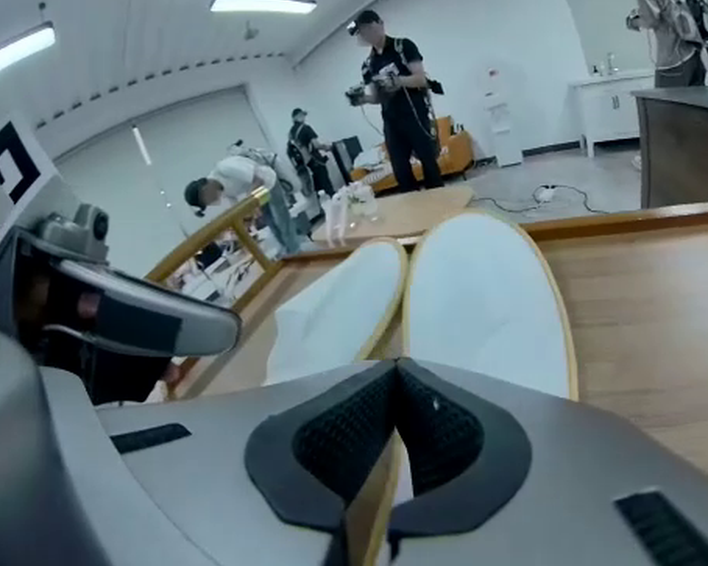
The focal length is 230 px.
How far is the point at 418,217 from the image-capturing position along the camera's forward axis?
35.93 inches

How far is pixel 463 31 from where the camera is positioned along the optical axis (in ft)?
5.055

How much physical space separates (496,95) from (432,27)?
1.208 metres

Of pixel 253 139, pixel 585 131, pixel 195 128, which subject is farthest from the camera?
pixel 253 139

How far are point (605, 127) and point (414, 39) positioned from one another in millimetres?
2423

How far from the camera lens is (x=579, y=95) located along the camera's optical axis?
111.7cm

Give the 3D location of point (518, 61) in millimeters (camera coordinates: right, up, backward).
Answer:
(1659, 2326, -1440)

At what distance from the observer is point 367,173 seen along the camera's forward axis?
327.6cm

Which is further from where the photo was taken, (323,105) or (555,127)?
(323,105)

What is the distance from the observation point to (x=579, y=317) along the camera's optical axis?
10.9 cm

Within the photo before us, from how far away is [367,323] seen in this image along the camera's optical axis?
7.65 inches

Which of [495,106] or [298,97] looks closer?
[495,106]

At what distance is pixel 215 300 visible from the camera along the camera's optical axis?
278.4cm

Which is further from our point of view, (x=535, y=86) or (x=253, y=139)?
(x=253, y=139)

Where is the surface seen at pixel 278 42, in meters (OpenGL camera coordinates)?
(-1.304, 3.411, -2.425)

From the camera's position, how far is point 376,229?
101.6 cm

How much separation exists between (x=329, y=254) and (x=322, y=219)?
3.617 m

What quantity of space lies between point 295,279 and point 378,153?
3.428 meters

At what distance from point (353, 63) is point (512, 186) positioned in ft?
9.402

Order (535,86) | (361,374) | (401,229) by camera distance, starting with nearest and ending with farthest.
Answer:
1. (361,374)
2. (401,229)
3. (535,86)

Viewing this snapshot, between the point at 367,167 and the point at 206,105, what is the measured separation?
8.218 feet

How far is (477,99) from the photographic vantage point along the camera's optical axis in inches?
78.65

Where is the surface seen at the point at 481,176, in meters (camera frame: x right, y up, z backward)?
(1.364, 1.141, -2.153)
